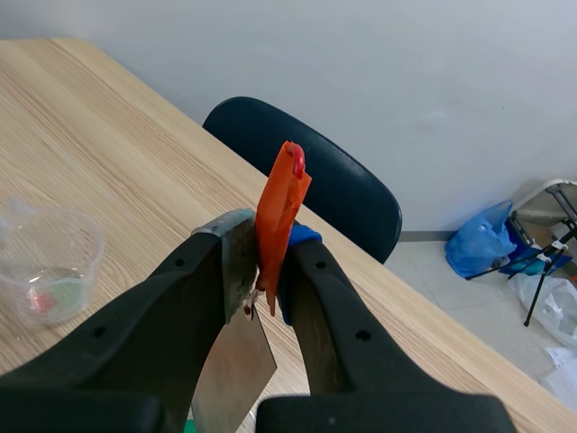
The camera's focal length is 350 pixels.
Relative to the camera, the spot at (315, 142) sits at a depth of 669mm.
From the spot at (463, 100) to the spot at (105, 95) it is 1153mm.
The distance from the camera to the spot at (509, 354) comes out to 1627mm.
